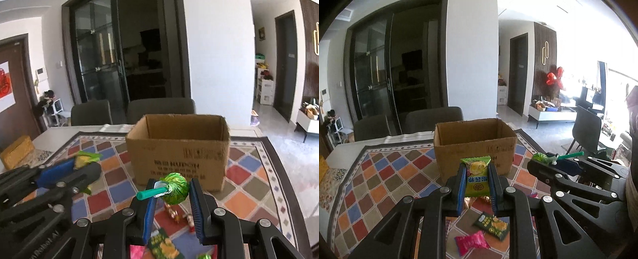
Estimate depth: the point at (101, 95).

I'd say 184.4 cm.

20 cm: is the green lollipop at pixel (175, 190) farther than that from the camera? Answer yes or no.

No.

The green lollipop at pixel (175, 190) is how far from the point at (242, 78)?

They're about 138.6 cm apart.

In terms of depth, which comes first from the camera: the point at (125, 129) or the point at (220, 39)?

The closer one is the point at (125, 129).

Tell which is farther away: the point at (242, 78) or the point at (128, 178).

The point at (242, 78) is further away.

